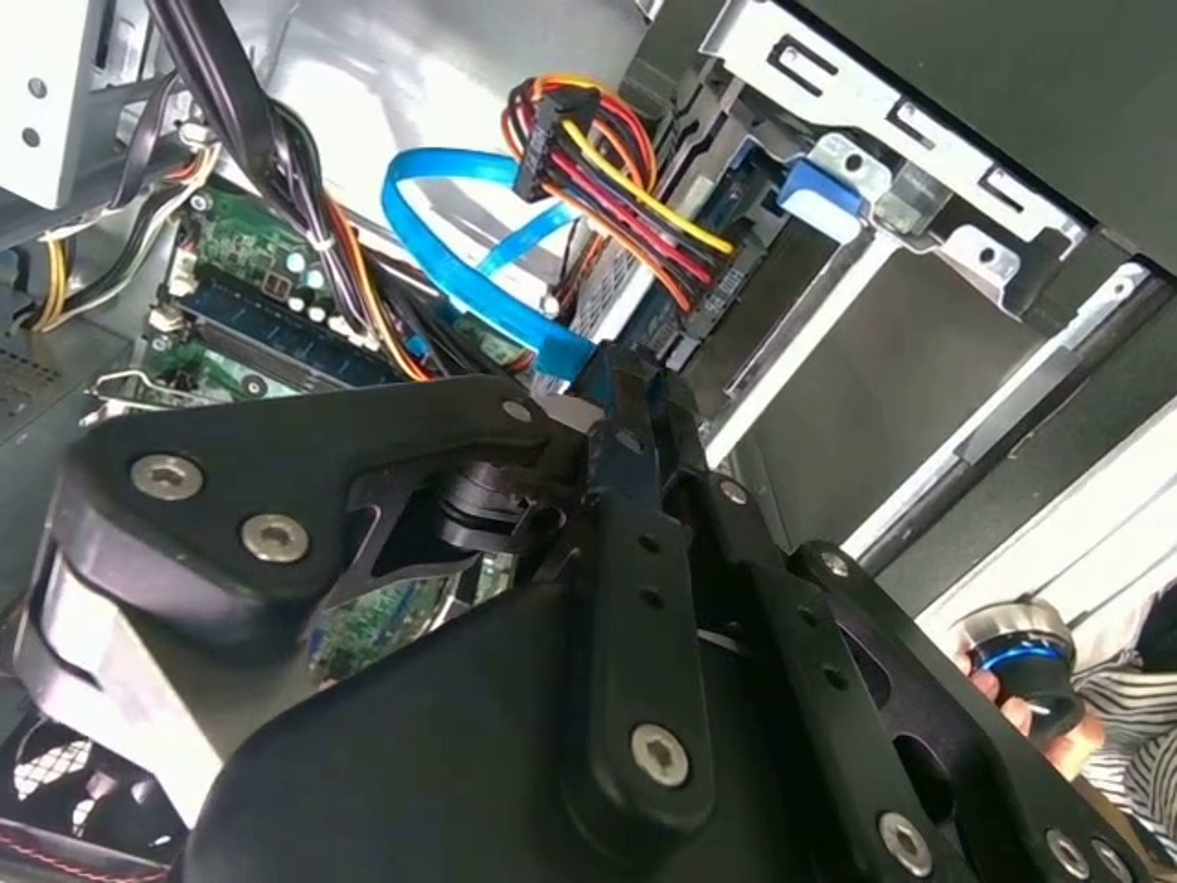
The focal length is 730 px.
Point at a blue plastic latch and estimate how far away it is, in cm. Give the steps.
Position in the image: (815, 197)
Opposite edges: (785, 179), (862, 227)
Span in the image = √((862 - 785)² + (227 - 179)²) = 91 px
Actual span ≈ 1.8 cm
Depth = focal length × actual span / span in the image = 730 × 1.8 / 91 = 14.4 cm
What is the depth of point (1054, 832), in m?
0.080
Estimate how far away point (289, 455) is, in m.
0.081
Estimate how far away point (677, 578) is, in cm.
8.8
